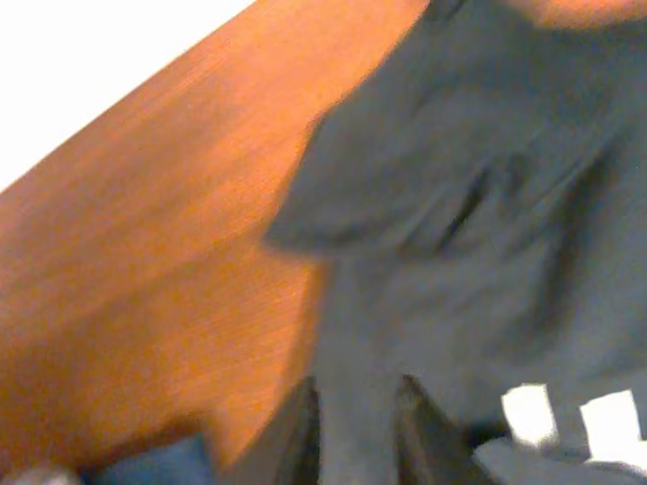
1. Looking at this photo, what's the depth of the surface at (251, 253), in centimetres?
28 cm.
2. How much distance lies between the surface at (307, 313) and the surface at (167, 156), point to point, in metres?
0.16 m.
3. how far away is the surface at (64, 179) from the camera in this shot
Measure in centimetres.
38 cm.
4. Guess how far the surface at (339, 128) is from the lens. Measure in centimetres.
25 cm.
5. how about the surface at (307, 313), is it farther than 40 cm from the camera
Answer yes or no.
No.
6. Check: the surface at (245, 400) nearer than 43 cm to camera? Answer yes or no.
Yes.
